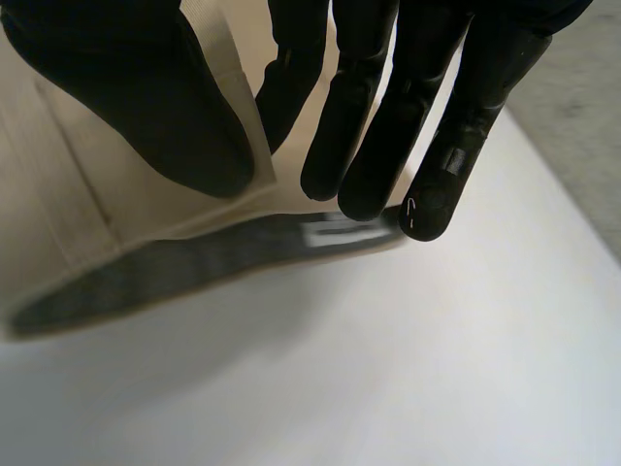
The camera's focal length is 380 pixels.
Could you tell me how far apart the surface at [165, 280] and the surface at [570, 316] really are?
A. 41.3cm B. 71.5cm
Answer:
A. 41.3cm
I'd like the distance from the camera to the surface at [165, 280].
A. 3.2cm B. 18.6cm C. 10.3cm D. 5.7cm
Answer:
B. 18.6cm
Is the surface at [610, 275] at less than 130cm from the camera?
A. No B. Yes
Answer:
B. Yes
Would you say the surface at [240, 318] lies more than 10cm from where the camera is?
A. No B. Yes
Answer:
B. Yes
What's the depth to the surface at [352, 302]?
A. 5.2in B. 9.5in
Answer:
B. 9.5in
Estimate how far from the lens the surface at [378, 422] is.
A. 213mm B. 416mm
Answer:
A. 213mm
